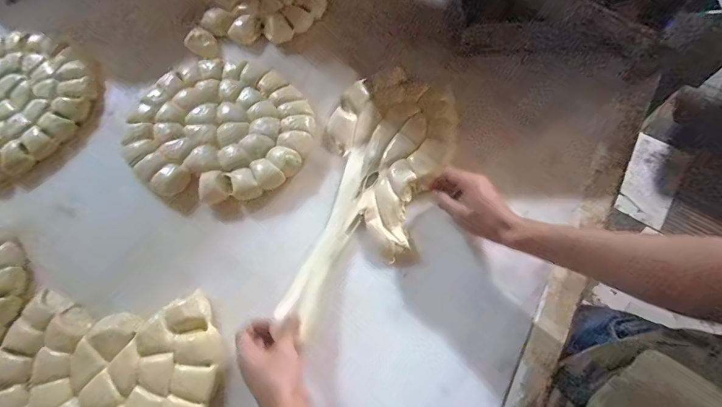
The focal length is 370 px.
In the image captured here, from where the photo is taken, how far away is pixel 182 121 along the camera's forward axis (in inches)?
23.14

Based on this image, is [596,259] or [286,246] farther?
[286,246]

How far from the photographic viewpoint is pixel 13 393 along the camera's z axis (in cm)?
44.6

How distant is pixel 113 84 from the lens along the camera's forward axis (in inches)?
24.47

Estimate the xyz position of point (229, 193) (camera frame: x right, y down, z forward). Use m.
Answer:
(-0.193, -0.015, 0.538)

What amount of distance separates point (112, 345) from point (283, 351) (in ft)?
0.76

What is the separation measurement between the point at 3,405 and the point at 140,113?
1.381ft

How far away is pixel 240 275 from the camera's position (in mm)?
511

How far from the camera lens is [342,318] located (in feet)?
1.56

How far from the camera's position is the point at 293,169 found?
544 millimetres

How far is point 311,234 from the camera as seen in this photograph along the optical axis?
0.54m

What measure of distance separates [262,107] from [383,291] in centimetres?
33.8

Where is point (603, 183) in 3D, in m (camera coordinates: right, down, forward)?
(0.362, -0.030, 0.547)

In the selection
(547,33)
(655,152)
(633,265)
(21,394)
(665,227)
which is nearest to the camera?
(633,265)

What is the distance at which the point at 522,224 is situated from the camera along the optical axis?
437 millimetres

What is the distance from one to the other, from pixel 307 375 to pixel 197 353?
0.467ft

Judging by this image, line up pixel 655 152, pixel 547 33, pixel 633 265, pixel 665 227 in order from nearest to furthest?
pixel 633 265 → pixel 547 33 → pixel 665 227 → pixel 655 152

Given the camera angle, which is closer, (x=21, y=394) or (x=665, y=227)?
(x=21, y=394)

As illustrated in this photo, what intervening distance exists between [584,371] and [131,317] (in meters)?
0.56

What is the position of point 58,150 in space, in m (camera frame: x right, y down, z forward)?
(-0.480, -0.084, 0.581)

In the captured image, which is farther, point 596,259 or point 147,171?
point 147,171

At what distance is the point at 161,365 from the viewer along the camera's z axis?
17.78 inches

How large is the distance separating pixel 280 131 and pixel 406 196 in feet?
0.71
